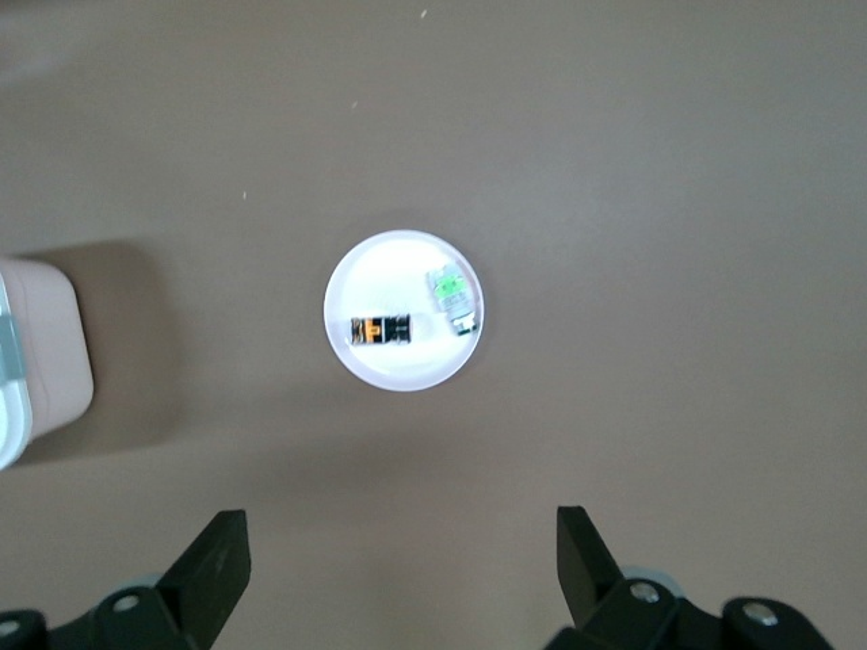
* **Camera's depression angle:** 85°
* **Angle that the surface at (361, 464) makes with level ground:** 0°
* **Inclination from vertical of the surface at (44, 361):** 10°
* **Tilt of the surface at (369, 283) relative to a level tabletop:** 3°
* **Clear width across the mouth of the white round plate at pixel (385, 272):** 173 mm
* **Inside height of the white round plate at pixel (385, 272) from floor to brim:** 14 mm
